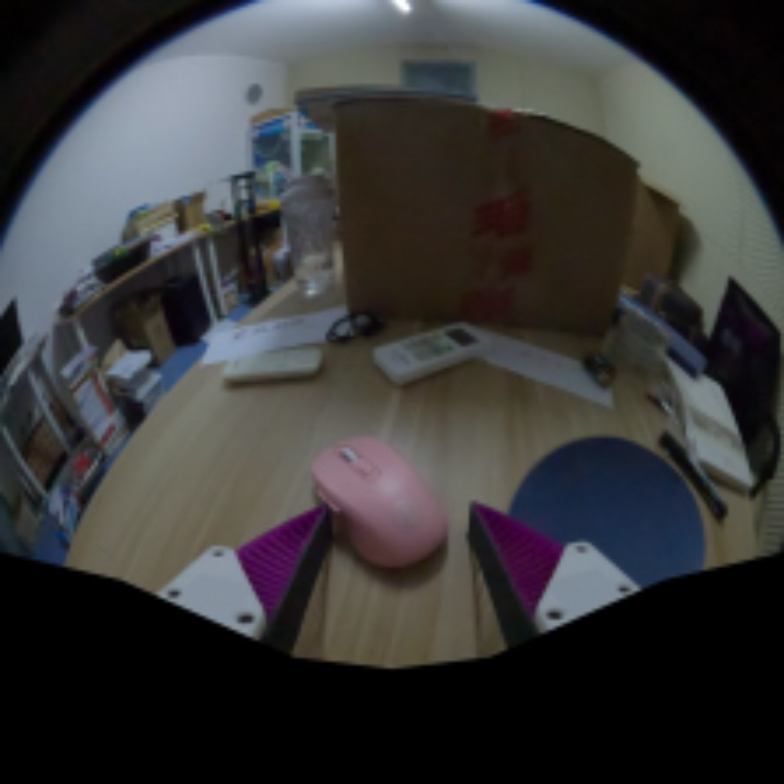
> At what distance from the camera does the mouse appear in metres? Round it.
That's 0.16 metres.
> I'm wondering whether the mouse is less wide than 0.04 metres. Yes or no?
no
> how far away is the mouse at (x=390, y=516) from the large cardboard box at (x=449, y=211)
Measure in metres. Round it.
Best guess: 0.33 metres.
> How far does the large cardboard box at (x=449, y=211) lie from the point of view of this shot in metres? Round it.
Close to 0.32 metres.
